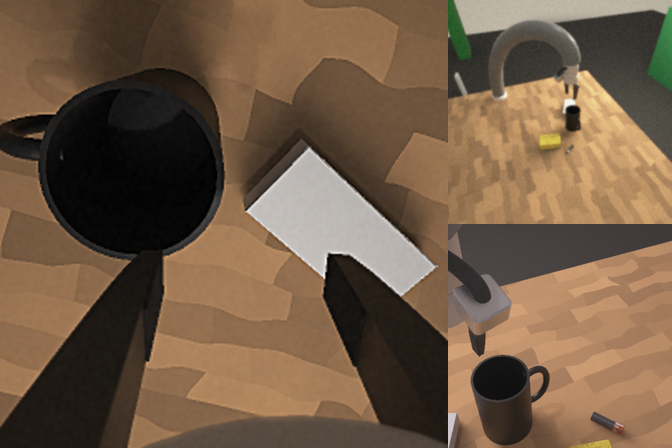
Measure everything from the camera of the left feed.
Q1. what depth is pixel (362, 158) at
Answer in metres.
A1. 0.290 meters.

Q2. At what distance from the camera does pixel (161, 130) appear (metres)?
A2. 0.274 meters.

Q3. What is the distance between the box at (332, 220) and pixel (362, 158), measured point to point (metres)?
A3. 0.048 meters.

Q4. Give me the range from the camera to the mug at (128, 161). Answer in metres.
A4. 0.281 meters.

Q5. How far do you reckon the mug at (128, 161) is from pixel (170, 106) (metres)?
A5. 0.046 meters.

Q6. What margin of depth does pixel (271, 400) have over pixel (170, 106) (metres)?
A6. 0.097 meters.

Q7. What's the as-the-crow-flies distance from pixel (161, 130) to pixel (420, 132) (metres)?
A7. 0.168 meters.

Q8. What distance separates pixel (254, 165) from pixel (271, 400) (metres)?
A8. 0.200 meters.

